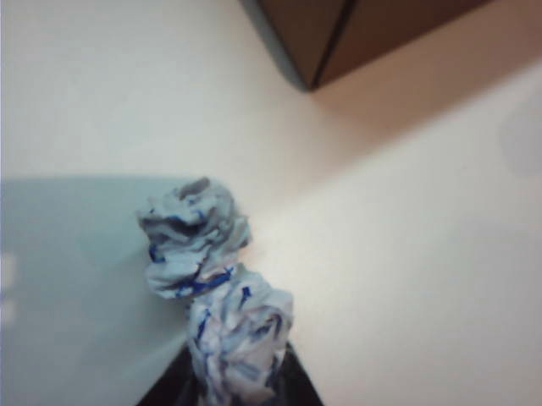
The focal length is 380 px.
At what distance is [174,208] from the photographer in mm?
102

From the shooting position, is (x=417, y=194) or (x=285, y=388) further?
(x=417, y=194)

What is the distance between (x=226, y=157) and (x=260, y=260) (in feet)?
0.129

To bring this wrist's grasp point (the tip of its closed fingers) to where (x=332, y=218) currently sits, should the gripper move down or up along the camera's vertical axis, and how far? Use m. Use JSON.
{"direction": "up", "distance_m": 0.032}

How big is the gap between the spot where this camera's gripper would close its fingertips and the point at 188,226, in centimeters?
3.6

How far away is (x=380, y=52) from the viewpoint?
148 millimetres

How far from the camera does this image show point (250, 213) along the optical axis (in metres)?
0.139

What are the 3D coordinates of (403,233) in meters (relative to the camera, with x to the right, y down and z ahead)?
(0.047, 0.011, 0.146)

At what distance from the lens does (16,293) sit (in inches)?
4.93

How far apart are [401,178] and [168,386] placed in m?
0.109

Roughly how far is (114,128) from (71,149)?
0.052ft

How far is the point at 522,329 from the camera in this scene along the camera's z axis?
0.483 feet

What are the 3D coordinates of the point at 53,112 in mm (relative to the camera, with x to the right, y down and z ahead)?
(-78, -32, 134)

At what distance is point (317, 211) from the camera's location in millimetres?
142

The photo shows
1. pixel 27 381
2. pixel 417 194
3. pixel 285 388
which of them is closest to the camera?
pixel 285 388

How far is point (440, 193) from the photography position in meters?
0.150

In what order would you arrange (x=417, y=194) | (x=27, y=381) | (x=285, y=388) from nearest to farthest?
(x=285, y=388) → (x=27, y=381) → (x=417, y=194)

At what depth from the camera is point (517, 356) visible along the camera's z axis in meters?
0.146

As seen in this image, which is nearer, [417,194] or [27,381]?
[27,381]

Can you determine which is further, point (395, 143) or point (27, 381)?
point (395, 143)

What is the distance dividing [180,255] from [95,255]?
4.5 centimetres

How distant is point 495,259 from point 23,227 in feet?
0.559

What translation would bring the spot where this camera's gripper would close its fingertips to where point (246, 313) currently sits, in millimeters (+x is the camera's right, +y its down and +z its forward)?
(2, -11, 0)

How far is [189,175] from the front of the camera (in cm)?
13.7

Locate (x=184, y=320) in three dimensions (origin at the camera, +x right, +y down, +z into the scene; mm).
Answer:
(-32, 40, 131)

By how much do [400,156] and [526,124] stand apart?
0.057 m

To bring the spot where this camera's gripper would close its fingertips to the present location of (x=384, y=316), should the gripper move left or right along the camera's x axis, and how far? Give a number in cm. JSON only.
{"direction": "right", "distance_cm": 4.8}
